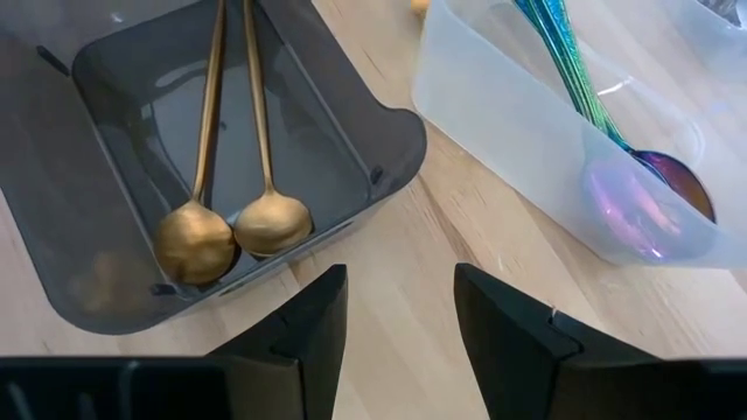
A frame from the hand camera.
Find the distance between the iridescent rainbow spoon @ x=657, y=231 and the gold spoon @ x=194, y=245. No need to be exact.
23 centimeters

